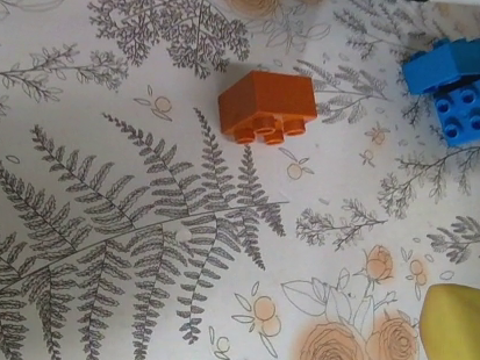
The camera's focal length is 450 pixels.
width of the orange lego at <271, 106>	4.3 cm.
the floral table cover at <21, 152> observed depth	17.3 cm.
